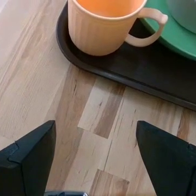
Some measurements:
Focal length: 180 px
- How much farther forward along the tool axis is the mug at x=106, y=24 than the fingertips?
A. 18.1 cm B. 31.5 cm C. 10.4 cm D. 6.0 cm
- C.
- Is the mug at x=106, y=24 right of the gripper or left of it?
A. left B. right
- B.
